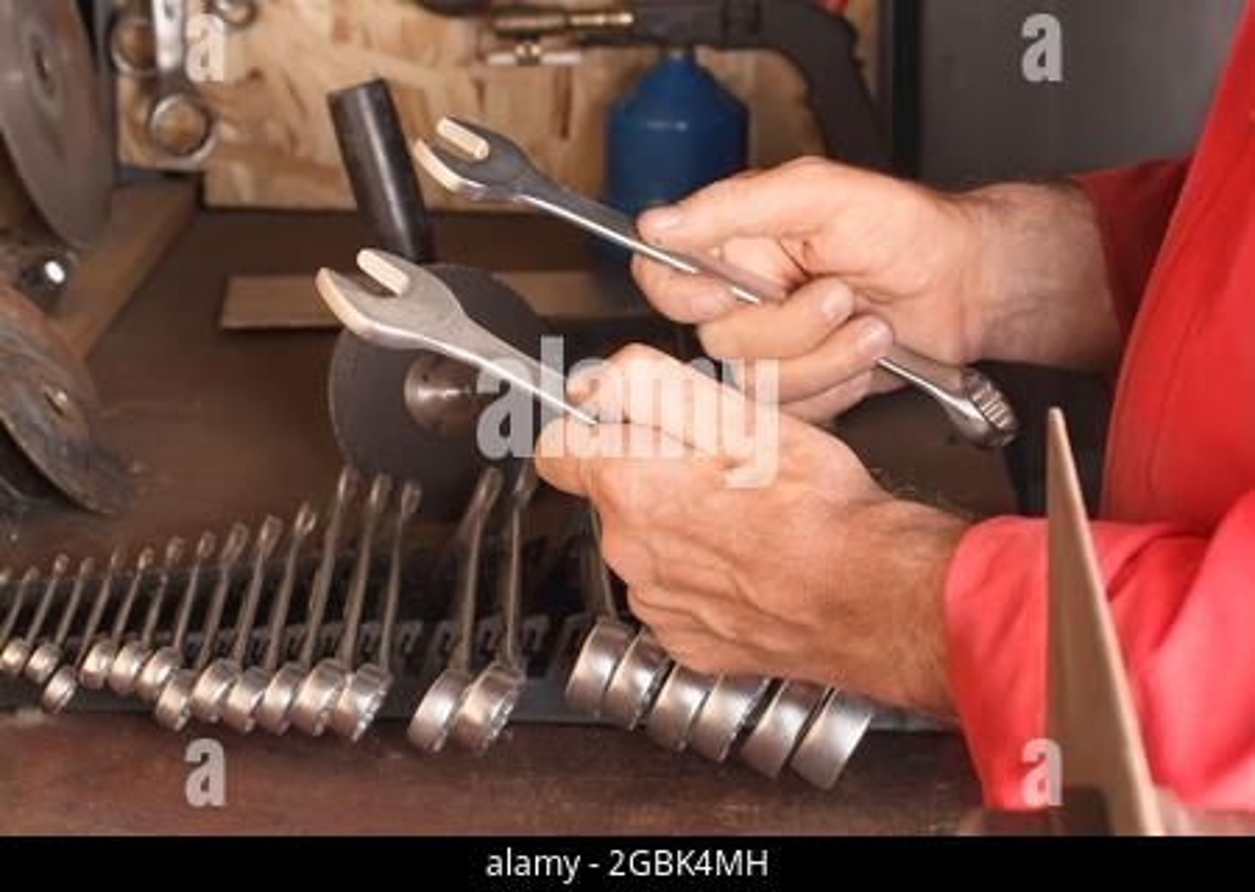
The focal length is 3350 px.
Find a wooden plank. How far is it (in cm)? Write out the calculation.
Location: (531, 282)
Endpoints: (224, 305), (637, 294)
Span in the image = √((637 - 224)² + (305 - 294)²) = 413 px
True span ≈ 25.7 cm
Depth = focal length · true span / span in the image = 3350 · 25.7 / 413 = 208.5 cm
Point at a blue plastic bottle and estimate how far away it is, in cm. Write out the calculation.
Location: (673, 135)
Endpoints: (612, 204), (718, 82)
Span in the image = √((718 - 612)² + (204 - 82)²) = 162 px
True span ≈ 10.7 cm
Depth = focal length · true span / span in the image = 3350 · 10.7 / 162 = 221.3 cm
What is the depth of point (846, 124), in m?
2.120
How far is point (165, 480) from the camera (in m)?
1.791
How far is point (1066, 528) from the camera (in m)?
1.091
